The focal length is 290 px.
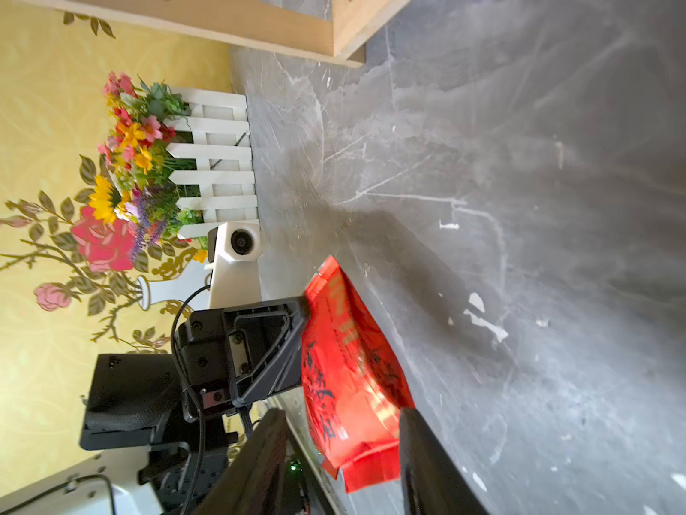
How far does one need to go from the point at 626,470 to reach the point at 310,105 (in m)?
0.30

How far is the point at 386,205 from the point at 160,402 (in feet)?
0.84

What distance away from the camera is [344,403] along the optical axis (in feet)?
0.48

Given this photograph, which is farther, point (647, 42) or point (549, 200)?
point (549, 200)

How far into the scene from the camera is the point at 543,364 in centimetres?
12.7

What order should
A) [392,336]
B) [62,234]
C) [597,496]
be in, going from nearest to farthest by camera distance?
[597,496], [392,336], [62,234]

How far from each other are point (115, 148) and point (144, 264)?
0.21m

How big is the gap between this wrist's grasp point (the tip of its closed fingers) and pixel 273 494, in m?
0.03

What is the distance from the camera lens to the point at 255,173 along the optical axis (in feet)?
1.54

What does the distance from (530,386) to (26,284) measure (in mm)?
692

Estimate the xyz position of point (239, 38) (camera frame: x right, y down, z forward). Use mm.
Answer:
(-58, -114, 160)

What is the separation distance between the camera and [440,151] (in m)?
0.16

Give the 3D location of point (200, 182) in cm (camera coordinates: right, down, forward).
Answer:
(-21.6, -10.6, 43.3)

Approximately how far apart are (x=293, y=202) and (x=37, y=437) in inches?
24.27

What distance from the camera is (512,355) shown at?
0.14 m

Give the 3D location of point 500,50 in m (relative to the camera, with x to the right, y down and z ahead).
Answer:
(0.069, -0.085, 0.129)

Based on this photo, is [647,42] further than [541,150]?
No

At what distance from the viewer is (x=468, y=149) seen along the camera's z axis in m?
0.15

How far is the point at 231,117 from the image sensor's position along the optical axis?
0.46 m

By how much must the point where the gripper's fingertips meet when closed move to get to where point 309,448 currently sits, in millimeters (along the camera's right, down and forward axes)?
(-45, 195, 301)

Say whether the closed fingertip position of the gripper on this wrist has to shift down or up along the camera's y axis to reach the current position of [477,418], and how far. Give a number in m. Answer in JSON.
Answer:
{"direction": "down", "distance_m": 0.030}

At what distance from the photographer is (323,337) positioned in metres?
0.16

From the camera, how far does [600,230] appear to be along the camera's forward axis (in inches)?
4.18

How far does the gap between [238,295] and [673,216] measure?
261 millimetres

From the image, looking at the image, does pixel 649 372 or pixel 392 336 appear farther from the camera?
pixel 392 336

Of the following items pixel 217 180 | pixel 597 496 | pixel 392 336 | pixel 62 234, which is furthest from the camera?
pixel 62 234

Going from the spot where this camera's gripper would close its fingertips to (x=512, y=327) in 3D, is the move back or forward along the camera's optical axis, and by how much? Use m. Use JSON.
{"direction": "forward", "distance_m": 0.042}
